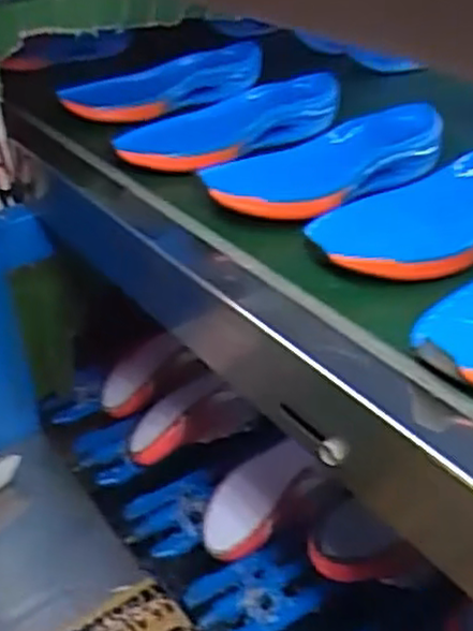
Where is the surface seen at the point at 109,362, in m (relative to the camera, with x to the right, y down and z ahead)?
(-0.175, 0.065, 1.018)

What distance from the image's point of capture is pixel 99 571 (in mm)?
954

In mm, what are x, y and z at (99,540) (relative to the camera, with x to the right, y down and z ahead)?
(-176, 288, 941)

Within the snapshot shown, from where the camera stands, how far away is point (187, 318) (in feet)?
2.13

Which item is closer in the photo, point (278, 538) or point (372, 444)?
point (372, 444)

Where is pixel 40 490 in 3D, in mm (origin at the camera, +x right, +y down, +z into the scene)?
(-248, 222, 925)

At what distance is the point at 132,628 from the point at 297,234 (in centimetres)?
42.7

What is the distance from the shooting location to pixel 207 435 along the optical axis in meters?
0.95

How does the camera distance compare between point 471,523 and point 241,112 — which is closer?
point 471,523

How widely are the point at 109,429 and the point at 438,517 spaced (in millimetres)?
455

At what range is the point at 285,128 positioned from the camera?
0.75 m

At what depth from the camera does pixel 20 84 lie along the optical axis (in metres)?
0.97

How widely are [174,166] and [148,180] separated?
0.098ft

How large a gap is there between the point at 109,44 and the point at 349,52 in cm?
30.7

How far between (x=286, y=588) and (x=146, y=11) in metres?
0.64

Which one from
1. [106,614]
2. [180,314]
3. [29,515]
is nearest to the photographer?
[180,314]

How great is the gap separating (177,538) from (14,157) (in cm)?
46.9

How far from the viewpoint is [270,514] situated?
0.82 m

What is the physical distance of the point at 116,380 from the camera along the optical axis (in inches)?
40.43

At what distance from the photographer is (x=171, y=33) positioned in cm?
89.7

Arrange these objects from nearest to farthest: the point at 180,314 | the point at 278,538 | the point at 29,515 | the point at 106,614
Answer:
the point at 180,314, the point at 106,614, the point at 278,538, the point at 29,515

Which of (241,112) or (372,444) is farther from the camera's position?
(241,112)

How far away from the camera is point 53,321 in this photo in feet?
3.14
